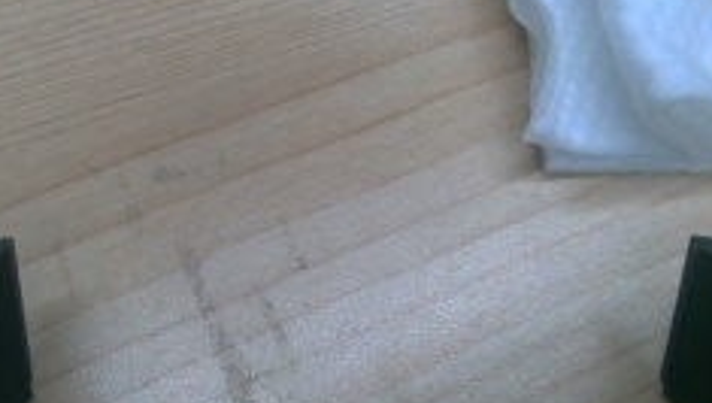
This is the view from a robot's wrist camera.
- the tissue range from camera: 11.9 centimetres
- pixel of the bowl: not found
